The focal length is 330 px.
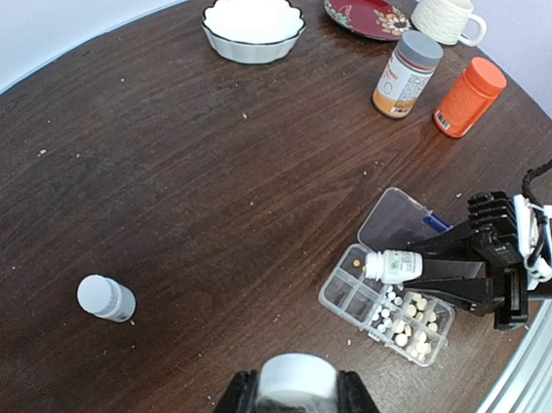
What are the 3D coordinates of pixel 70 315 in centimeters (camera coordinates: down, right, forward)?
(9.9, -19.4, 25.6)

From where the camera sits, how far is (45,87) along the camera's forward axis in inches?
14.63

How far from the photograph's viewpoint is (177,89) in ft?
1.253

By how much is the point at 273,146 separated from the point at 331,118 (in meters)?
0.084

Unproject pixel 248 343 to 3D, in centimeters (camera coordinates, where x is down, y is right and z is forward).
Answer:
(11.8, -2.5, 26.6)

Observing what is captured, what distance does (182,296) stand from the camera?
0.278 m

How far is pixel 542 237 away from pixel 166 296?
0.292 m

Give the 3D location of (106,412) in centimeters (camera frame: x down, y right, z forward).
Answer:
(17.8, -15.1, 22.3)

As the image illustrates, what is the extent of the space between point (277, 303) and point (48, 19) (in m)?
0.511

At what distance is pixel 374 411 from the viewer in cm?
6.6

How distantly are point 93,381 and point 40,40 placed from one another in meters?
0.477

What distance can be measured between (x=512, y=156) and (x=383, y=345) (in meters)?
0.352

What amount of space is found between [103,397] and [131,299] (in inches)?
3.76

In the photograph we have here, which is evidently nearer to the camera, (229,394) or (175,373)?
(229,394)

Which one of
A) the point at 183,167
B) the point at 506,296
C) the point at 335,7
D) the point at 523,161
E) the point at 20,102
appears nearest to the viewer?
the point at 506,296

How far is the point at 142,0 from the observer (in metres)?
0.445

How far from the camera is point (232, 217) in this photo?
1.035ft

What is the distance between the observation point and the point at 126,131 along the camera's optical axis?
34.8 cm

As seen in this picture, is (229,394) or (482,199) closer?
(229,394)

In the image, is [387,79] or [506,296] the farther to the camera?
[387,79]

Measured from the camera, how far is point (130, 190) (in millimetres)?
317

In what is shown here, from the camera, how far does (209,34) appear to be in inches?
15.07

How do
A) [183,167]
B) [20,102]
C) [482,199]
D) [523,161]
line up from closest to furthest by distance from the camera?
[482,199]
[183,167]
[20,102]
[523,161]
